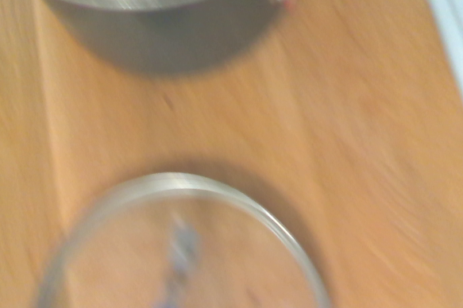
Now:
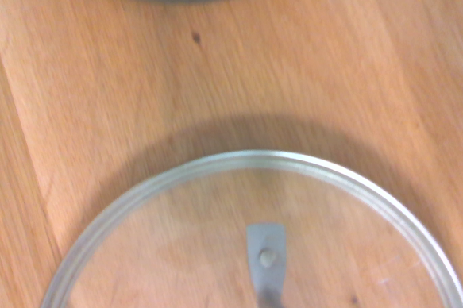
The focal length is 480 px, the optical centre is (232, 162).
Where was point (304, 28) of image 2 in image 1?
[241, 103]
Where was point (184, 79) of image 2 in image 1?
[158, 130]
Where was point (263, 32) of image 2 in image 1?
[213, 104]
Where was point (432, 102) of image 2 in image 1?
[324, 160]
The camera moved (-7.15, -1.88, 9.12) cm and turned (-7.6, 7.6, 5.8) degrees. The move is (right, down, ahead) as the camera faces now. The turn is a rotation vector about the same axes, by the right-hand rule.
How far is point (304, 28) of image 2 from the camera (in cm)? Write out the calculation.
In image 1: (241, 103)
Lens distortion: small
Corrected for the turn = (241, 103) rotated by (7.6, -7.6, -5.8) degrees = (167, 39)
Disparity in x = 167 − 304 = -137 px
Pixels from centre = 167 − 232 = -65 px
Depth = (focal length × move right − pixels from centre × move ahead) / disparity = (480 × (-7.15) − (-65) × 9.12) / (-137) = (-3432 − (-592.8)) / (-137) = -2839.2 / (-137) = 20.7 cm
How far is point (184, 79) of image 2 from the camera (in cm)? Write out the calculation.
In image 1: (158, 130)
Lens distortion: small
Corrected for the turn = (158, 130) rotated by (7.6, -7.6, -5.8) degrees = (83, 75)
Disparity in x = 83 − 184 = -101 px
Pixels from centre = 83 − 232 = -149 px
Depth = (focal length × move right − pixels from centre × move ahead) / disparity = (480 × (-7.15) − (-149) × 9.12) / (-101) = (-3432 − (-1358.88)) / (-101) = -2073.12 / (-101) = 20.5 cm
